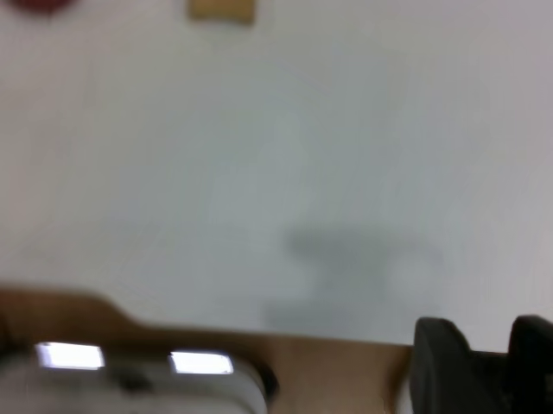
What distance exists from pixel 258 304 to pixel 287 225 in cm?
8.7

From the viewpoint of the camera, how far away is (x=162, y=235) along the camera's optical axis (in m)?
0.54

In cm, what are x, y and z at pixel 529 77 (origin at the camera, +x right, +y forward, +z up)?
(27.0, 55.7, 14.2)

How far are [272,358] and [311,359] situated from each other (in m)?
0.04

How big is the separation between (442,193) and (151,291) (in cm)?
31.7

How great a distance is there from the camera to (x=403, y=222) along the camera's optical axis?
0.55 m

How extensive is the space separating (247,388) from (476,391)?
17.36 inches

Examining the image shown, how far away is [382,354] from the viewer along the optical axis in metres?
0.54

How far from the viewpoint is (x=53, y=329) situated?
1.735ft

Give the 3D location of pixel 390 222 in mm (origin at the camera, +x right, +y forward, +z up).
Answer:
(123, 547, -12)

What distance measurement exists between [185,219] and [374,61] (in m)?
0.26

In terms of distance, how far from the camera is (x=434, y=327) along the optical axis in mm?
119

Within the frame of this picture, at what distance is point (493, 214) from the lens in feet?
1.81

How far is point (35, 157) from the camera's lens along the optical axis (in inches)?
21.13

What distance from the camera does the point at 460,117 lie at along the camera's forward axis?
1.816 ft

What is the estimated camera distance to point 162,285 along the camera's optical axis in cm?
53.5

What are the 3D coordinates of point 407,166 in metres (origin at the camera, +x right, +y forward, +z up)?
(0.142, 0.550, 0.047)

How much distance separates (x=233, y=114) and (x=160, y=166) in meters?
0.09
